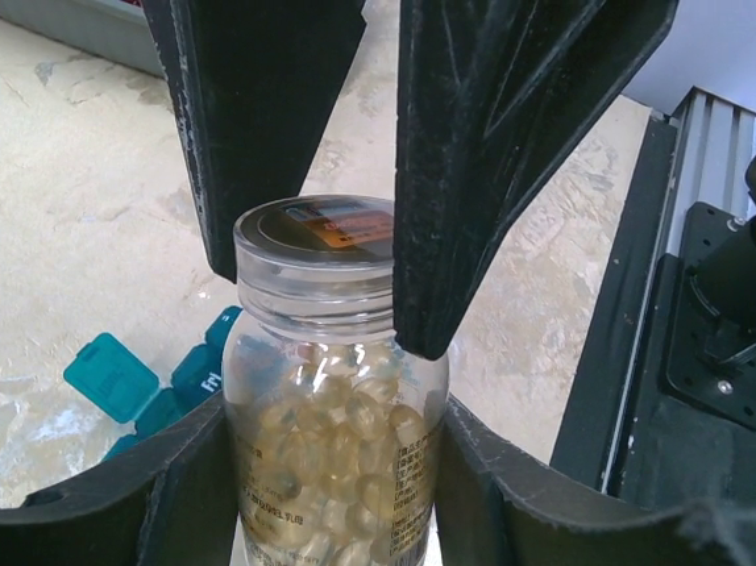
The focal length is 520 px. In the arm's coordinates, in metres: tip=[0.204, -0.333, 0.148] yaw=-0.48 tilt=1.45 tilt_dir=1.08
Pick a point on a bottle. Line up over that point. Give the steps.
Bottle: pixel (335, 411)
Where the gripper would land: (339, 404)
Error right in the picture ≈ -0.004 m
Error up in the picture ≈ -0.025 m
Picture right, in the arm's axes = (cos(yaw), sin(yaw)) = (cos(-0.48), sin(-0.48)) = (0.887, -0.462)
Picture up, in the arm's axes = (-sin(yaw), cos(yaw)) = (0.462, 0.887)
Move = error right * picture right + error up * picture up = -0.004 * (0.887, -0.462) + (-0.025) * (0.462, 0.887) = (-0.015, -0.020) m
Target = tip + move = (0.204, -0.333) + (-0.015, -0.020) = (0.189, -0.353) m
Distance to move = sqrt((-0.015)^2 + (-0.020)^2) = 0.025 m
Lined up already (within 0.02 m)? 0.025 >= 0.02, so no
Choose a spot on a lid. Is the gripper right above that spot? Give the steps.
Lid: pixel (314, 256)
Where the gripper would land: (339, 404)
Error right in the picture ≈ -0.011 m
Error up in the picture ≈ -0.008 m, ignoring height (the point only appears above the landing spot because of the viewpoint)
Picture right, in the arm's axes = (cos(yaw), sin(yaw)) = (cos(-0.48), sin(-0.48)) = (0.887, -0.462)
Picture up, in the arm's axes = (-sin(yaw), cos(yaw)) = (0.462, 0.887)
Move = error right * picture right + error up * picture up = -0.011 * (0.887, -0.462) + (-0.008) * (0.462, 0.887) = (-0.013, -0.002) m
Target = tip + move = (0.204, -0.333) + (-0.013, -0.002) = (0.191, -0.335) m
Distance to move = sqrt((-0.013)^2 + (-0.002)^2) = 0.013 m
Lined up (within 0.02 m)? 0.013 < 0.02, so yes
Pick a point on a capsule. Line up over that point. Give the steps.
Capsule: pixel (349, 565)
Where the gripper would land: (339, 404)
Error right in the picture ≈ 0.002 m
Error up in the picture ≈ -0.045 m
Picture right, in the arm's axes = (cos(yaw), sin(yaw)) = (cos(-0.48), sin(-0.48)) = (0.887, -0.462)
Picture up, in the arm's axes = (-sin(yaw), cos(yaw)) = (0.462, 0.887)
Move = error right * picture right + error up * picture up = 0.002 * (0.887, -0.462) + (-0.045) * (0.462, 0.887) = (-0.019, -0.041) m
Target = tip + move = (0.204, -0.333) + (-0.019, -0.041) = (0.185, -0.374) m
Distance to move = sqrt((-0.019)^2 + (-0.041)^2) = 0.045 m
Lined up already (within 0.02 m)? 0.045 >= 0.02, so no
